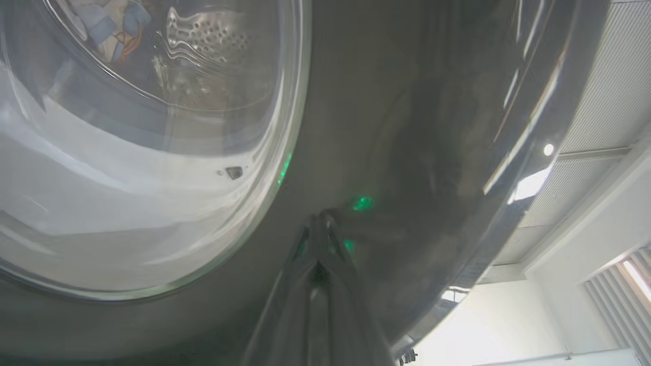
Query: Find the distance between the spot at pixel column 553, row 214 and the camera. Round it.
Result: ~99 cm
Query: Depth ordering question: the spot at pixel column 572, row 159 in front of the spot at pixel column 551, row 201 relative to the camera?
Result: Yes
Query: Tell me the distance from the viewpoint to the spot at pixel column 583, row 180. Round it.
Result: ~86 cm
